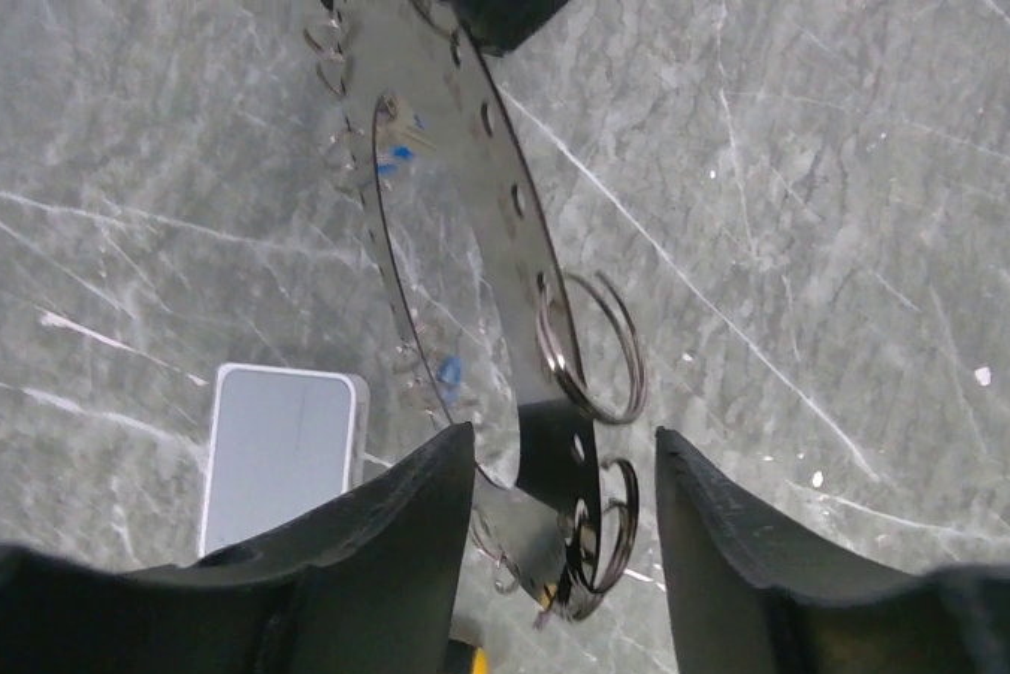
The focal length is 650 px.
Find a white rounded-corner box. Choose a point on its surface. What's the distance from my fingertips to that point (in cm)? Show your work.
Where the fingertips would meet: at (563, 438), depth ≈ 14.9 cm
White rounded-corner box: at (290, 411), depth ≈ 31.7 cm
Ahead = object depth - fingertip depth = 31.7 - 14.9 = 16.8 cm
Right of the fingertips ≈ -14.2 cm
Down from the fingertips ≈ 0.7 cm
Total distance = sqrt(ahead^2 + right^2 + down^2) = sqrt(16.8^2 + (-14.2)^2 + 0.7^2) = 22.0 cm
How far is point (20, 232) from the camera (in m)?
0.338
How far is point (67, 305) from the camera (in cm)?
33.8
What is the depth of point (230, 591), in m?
0.050
